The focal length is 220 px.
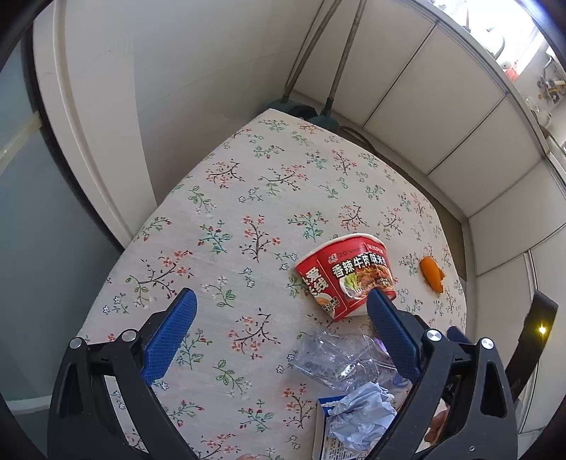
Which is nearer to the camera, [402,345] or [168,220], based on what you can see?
[402,345]

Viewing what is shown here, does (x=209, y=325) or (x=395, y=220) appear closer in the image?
(x=209, y=325)

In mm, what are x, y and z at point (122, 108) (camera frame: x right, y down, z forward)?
(-133, -102, 123)

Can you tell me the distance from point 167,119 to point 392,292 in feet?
1.52

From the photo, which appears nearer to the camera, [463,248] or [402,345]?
[402,345]

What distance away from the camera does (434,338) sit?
0.197 ft

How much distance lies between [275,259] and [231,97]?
478 millimetres

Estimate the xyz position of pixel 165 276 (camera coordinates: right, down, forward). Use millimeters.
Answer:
(-129, 49, 211)

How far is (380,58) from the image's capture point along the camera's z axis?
57.9 cm

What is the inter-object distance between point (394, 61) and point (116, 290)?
3.314ft

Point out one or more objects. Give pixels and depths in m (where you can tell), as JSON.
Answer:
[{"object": "orange peel", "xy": [431, 274], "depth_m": 0.324}, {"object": "crushed clear bottle", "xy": [339, 361]}, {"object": "table", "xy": [226, 219], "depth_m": 0.264}, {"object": "red noodle cup", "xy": [348, 274], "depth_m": 0.236}]

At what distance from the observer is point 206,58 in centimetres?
30.9

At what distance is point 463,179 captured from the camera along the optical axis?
781mm

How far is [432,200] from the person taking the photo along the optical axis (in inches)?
37.66

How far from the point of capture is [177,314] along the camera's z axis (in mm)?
86

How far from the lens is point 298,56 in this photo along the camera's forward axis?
673 mm

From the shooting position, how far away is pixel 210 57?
316mm

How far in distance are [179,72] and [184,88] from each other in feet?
0.15
